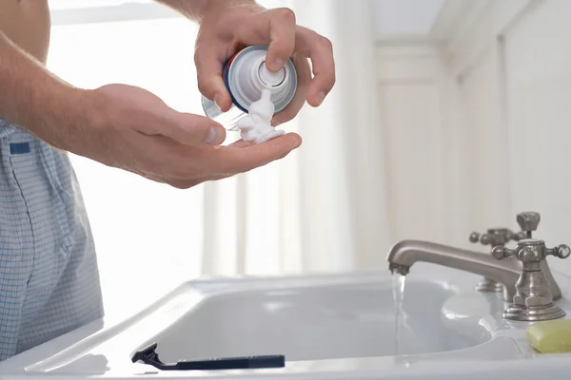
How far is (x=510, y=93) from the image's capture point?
3.40 ft

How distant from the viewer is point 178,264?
1.74 metres

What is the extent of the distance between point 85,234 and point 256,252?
96 centimetres

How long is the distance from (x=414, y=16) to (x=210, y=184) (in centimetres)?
65

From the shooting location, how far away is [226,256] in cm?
169

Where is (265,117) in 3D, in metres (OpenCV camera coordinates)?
(-0.02, -0.06, 0.52)

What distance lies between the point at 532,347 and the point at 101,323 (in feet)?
1.37

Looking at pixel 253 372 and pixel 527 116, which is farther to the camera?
pixel 527 116

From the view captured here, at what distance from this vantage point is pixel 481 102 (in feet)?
4.22

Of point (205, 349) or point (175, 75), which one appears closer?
point (205, 349)

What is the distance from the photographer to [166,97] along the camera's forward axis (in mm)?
1752

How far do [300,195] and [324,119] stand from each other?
20 cm

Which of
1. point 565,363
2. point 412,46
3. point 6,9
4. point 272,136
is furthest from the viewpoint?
point 412,46

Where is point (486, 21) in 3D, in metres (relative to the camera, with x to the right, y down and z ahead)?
(0.35, -0.29, 1.13)

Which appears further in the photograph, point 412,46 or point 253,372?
point 412,46

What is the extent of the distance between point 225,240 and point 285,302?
87 centimetres

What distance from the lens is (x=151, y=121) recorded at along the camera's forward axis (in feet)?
1.28

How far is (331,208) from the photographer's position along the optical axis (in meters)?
1.64

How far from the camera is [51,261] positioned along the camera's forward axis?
2.18 ft

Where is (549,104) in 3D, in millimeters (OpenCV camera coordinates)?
(331, -108, 820)

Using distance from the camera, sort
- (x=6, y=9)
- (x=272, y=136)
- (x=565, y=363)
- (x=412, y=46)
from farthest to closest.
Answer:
(x=412, y=46) → (x=6, y=9) → (x=272, y=136) → (x=565, y=363)

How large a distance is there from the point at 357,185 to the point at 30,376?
1.26m

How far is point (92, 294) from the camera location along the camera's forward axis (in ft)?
2.43
